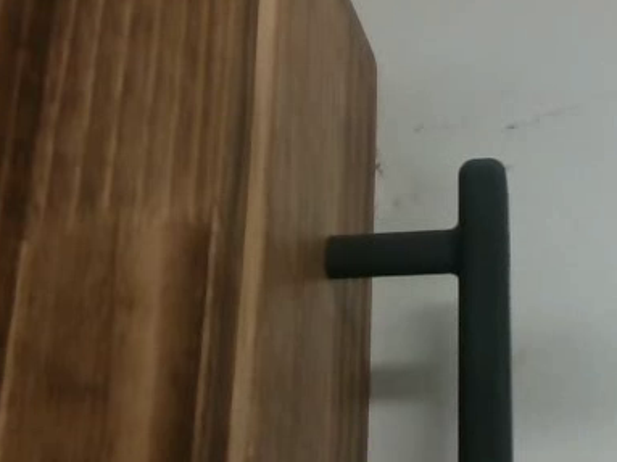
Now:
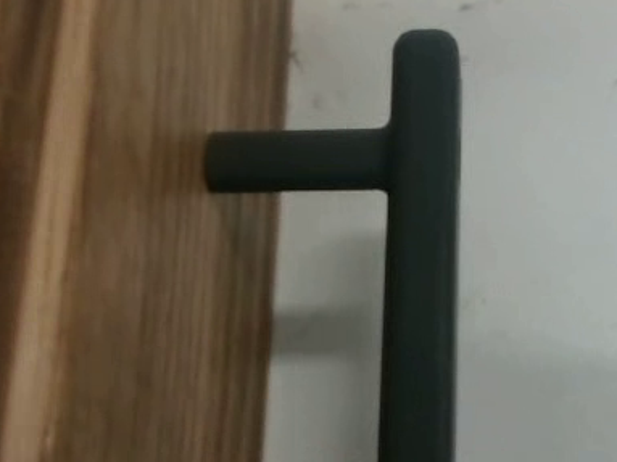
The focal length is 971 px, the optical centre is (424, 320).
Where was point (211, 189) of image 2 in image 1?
[330, 276]
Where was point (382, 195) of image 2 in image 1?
[453, 277]
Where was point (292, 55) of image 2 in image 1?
[376, 167]
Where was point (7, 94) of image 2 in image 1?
[224, 227]
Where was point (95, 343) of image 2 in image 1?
[272, 387]
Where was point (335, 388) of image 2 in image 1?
[418, 425]
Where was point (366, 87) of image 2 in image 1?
[435, 191]
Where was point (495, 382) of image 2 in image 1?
[543, 417]
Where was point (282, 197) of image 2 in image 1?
[372, 278]
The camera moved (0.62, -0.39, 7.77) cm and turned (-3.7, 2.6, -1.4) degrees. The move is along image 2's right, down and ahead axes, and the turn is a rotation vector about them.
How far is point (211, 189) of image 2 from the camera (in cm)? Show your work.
In image 1: (330, 276)
Lens distortion: small
Without the rotation = (330, 276) rotated by (3.7, -2.6, 1.4) degrees = (287, 210)
Disparity in x = 287 - 211 = 76 px
Pixels from centre = 287 - 424 = -137 px
Depth = (focal length * move right - pixels from centre * move ahead) / disparity = (971 * 0.62 - (-137) * 7.77) / 76 = (602.02 - (-1064.49)) / 76 = 1666.51 / 76 = 21.9 cm
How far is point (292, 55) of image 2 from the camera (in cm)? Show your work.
In image 1: (376, 167)
Lens distortion: small
Without the rotation = (376, 167) rotated by (3.7, -2.6, 1.4) degrees = (335, 100)
Disparity in y = 100 - 55 = 45 px
Pixels from centre = 100 - 320 = -220 px
Depth = (focal length * move down - pixels from centre * move ahead) / disparity = (971 * (-0.39) - (-220) * 7.77) / 45 = (-378.69 - (-1709.4)) / 45 = 1330.71 / 45 = 29.6 cm
